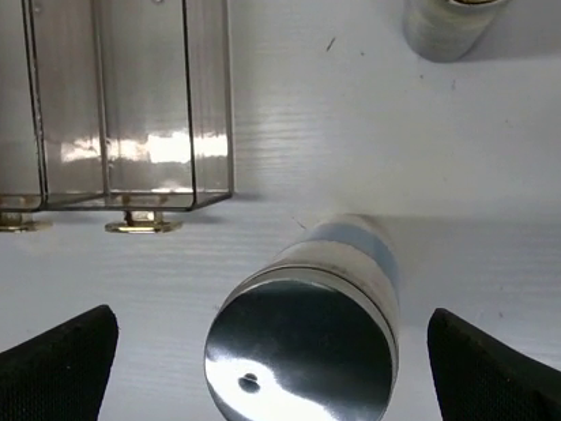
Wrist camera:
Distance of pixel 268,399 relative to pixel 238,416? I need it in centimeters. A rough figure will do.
1
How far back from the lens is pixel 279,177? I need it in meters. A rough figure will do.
0.30
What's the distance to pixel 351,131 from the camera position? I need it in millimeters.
289
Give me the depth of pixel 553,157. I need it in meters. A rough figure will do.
0.27
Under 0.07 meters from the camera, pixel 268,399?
No.
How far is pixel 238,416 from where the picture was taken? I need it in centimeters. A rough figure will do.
16
